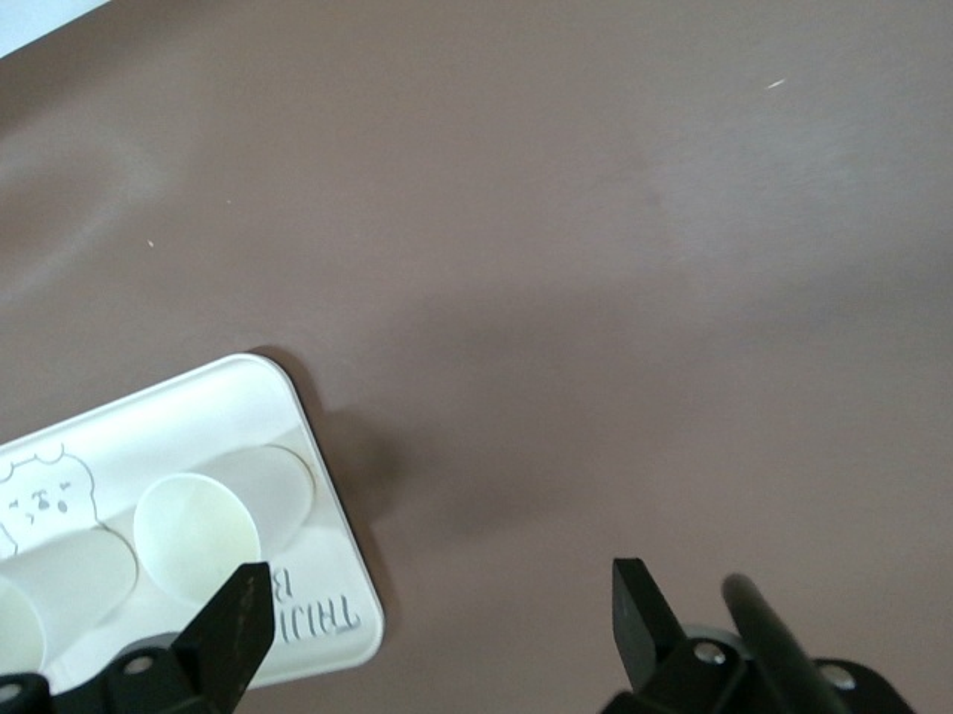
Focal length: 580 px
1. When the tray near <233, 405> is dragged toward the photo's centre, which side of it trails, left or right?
Left
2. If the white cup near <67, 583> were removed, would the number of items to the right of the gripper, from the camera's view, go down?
No
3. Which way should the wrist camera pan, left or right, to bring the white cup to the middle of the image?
Left
